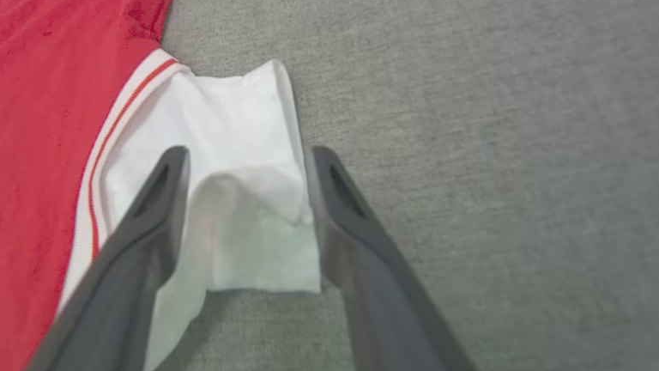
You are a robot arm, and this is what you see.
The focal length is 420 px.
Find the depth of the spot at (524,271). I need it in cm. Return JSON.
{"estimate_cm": 13.3}

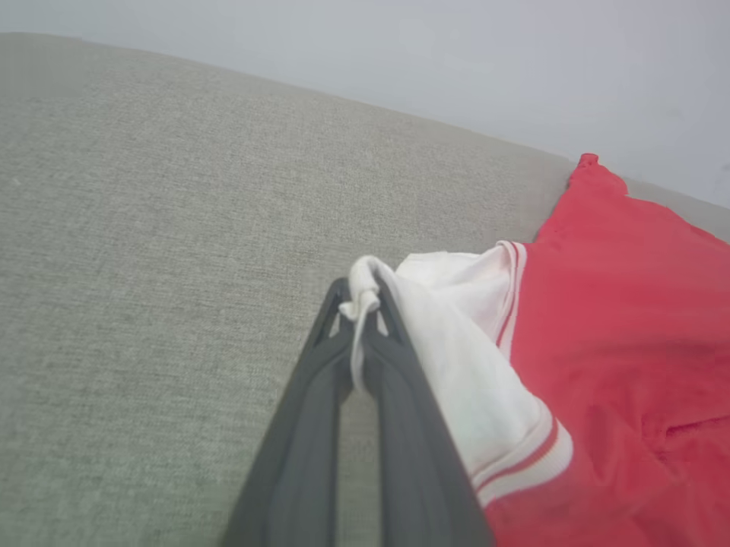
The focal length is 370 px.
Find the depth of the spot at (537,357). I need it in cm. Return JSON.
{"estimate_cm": 19.1}

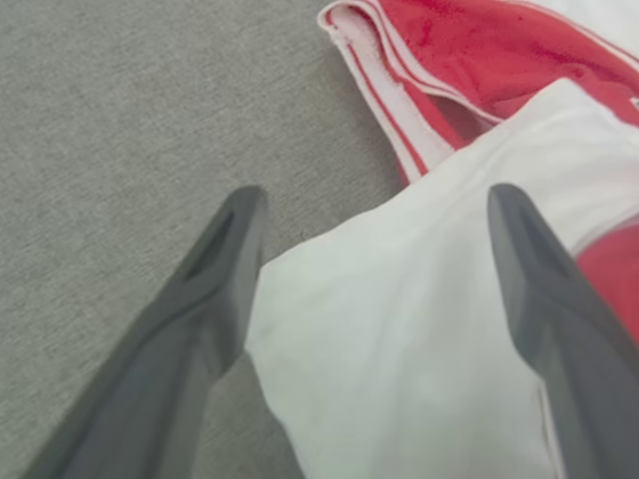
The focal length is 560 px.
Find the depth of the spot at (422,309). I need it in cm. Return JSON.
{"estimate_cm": 13.9}

